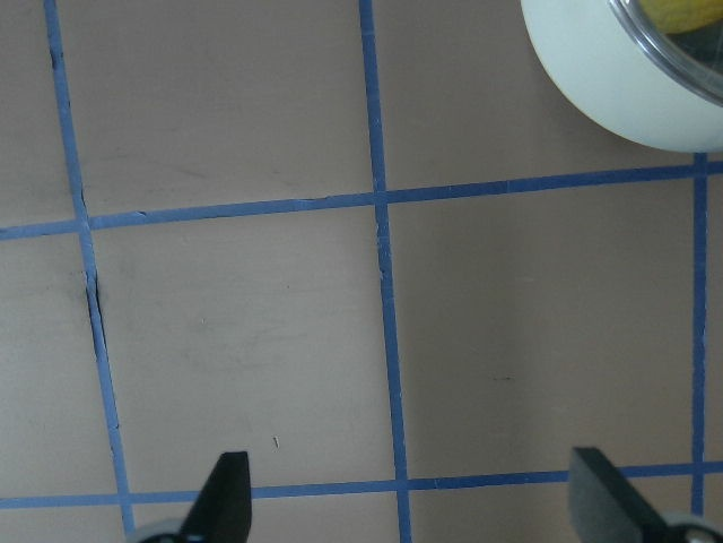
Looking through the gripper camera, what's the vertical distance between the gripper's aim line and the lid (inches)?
7.6 up
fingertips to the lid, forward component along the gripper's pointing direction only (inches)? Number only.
7.2
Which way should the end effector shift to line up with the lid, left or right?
right
